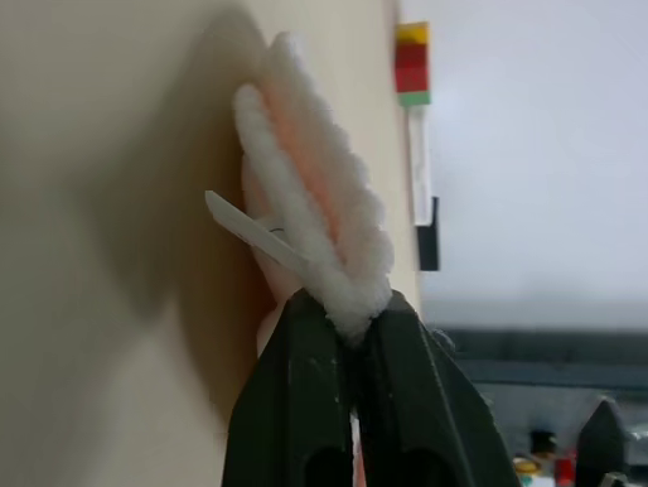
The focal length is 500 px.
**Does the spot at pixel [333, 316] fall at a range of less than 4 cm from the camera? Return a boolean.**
False

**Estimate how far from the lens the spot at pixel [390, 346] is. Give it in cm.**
7 cm.

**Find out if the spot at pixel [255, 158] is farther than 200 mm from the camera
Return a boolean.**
False

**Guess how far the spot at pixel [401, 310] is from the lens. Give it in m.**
0.08 m.

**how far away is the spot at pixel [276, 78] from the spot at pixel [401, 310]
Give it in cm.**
7 cm.

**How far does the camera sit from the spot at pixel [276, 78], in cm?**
12 cm.

